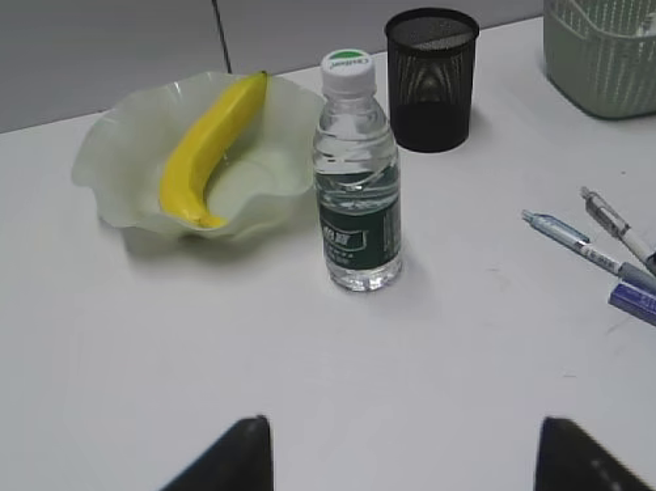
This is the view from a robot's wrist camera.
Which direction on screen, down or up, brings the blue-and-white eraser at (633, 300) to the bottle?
up

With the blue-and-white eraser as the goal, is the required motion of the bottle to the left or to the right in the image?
right

